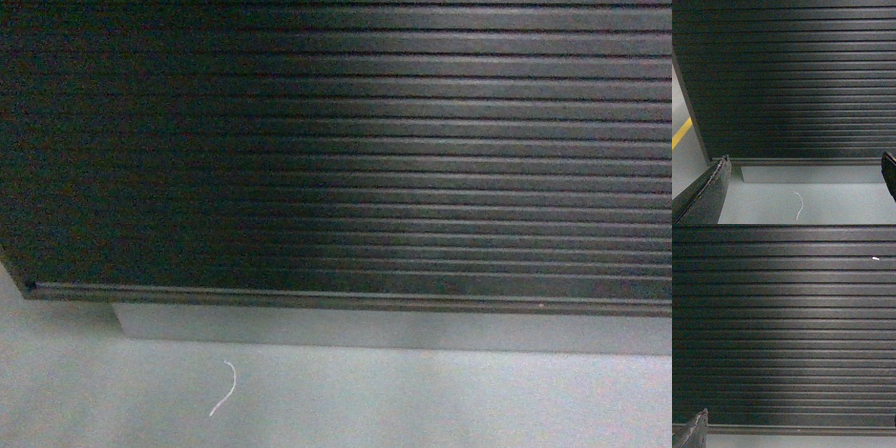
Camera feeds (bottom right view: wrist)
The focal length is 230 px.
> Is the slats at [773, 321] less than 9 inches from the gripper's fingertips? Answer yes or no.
No
